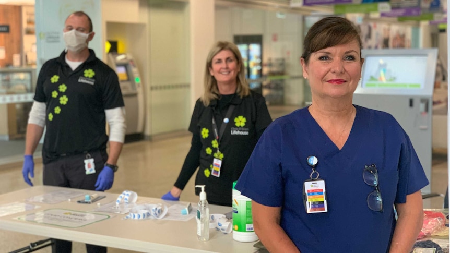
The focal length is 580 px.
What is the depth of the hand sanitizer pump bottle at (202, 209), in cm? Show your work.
Endpoints: (202, 185), (202, 241)
Actual size ≈ 23.9 cm
Size in pixels = 241 - 185 = 56 px
Depth = focal length · actual size / size in pixels = 580 · 23.9 / 56 = 247.5 cm
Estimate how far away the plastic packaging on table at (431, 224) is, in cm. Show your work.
Endpoints: (428, 210), (428, 236)
Actual size ≈ 11.8 cm
Size in pixels = 236 - 210 = 26 px
Depth = focal length · actual size / size in pixels = 580 · 11.8 / 26 = 263.2 cm
